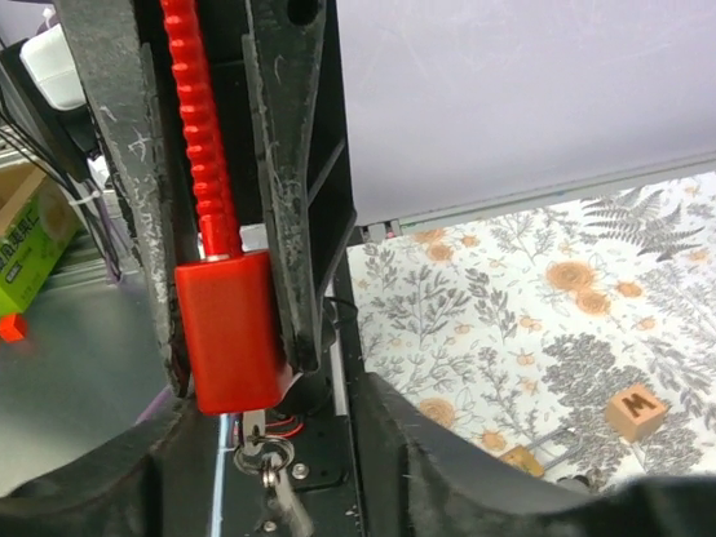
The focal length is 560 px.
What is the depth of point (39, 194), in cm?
78.5
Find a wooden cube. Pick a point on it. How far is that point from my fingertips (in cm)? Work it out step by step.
Where the fingertips would meet: at (287, 385), depth ≈ 14.9 cm
Wooden cube: at (633, 409), depth ≈ 43.8 cm
Ahead = object depth - fingertip depth = 43.8 - 14.9 = 28.9 cm
Right of the fingertips ≈ 27.2 cm
Down from the fingertips ≈ 5.6 cm
Total distance = sqrt(ahead^2 + right^2 + down^2) = sqrt(28.9^2 + 27.2^2 + 5.6^2) = 40.1 cm
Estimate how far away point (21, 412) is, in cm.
64.1
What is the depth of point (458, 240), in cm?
65.5
